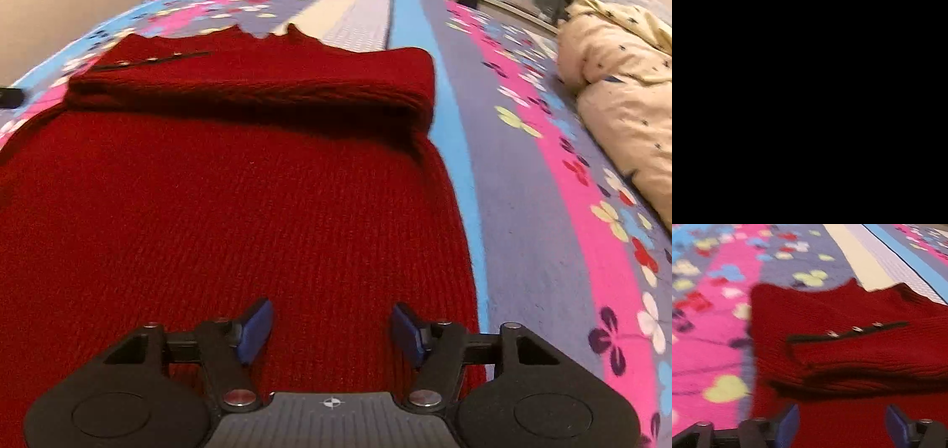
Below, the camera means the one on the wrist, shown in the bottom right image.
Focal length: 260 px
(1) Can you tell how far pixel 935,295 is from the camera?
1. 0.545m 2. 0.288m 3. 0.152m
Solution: 1
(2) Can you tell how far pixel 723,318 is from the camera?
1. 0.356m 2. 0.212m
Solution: 1
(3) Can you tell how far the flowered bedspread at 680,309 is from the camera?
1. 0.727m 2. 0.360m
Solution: 2
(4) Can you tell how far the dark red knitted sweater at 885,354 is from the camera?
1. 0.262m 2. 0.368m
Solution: 1
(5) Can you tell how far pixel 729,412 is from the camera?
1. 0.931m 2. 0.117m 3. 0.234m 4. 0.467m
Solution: 3
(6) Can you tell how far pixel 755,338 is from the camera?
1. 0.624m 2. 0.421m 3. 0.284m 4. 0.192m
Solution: 3
